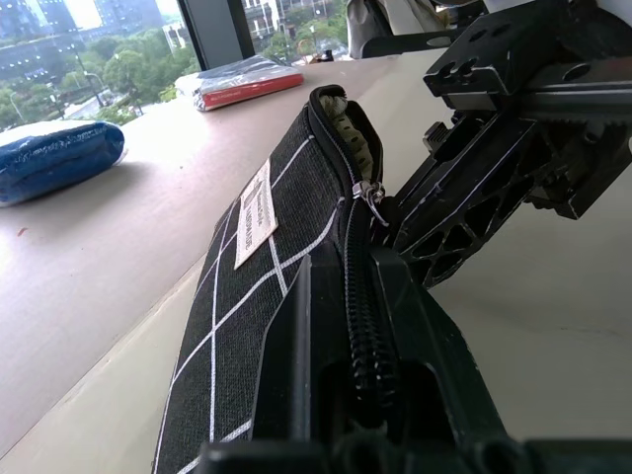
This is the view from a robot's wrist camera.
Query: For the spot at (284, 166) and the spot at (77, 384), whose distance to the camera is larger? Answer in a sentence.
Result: Out of the spot at (284, 166) and the spot at (77, 384), the one further from the camera is the spot at (77, 384).
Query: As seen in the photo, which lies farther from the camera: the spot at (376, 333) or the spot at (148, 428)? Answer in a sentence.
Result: Measured from the camera, the farther of the spot at (376, 333) and the spot at (148, 428) is the spot at (148, 428).
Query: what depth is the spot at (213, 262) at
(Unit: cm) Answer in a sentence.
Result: The picture puts the spot at (213, 262) at a depth of 18.5 centimeters.
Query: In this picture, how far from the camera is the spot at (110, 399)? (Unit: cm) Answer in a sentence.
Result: Along the camera's viewing axis, the spot at (110, 399) is 18.9 centimeters out.
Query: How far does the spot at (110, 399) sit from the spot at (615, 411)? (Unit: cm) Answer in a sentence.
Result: A string stretched from the spot at (615, 411) to the spot at (110, 399) would measure 21.2 centimeters.
